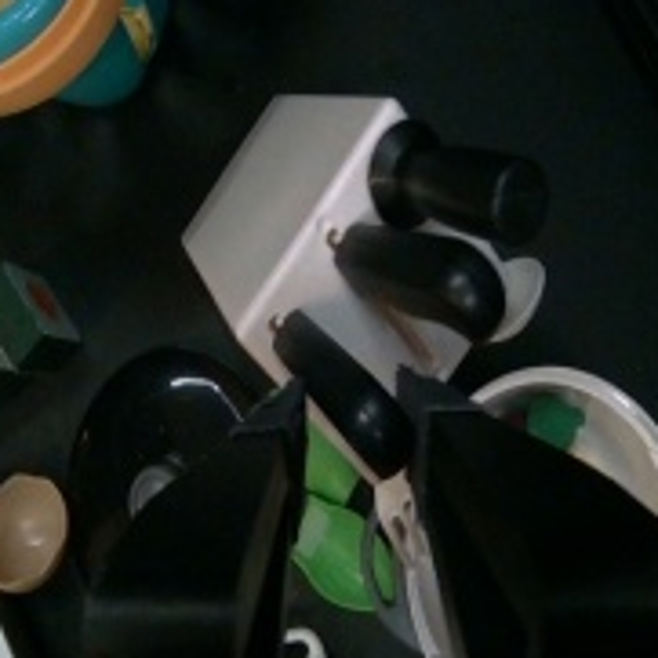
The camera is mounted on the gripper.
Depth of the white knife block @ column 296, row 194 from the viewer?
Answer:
17.9 centimeters
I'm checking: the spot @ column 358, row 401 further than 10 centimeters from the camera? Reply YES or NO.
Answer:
YES
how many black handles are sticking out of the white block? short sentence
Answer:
Three black handles stick out of the white block.
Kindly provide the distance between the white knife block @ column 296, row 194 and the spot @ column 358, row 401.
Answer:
7.3 centimeters
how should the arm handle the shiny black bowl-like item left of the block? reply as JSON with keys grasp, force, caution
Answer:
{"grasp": "pinch the rim with one jaw inside and one outside", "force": "light to moderate", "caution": "glossy surface may slip, so lift slowly and keep clear of the block next to it"}
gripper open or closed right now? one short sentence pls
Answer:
The gripper is open, with a gap between its two jaws.
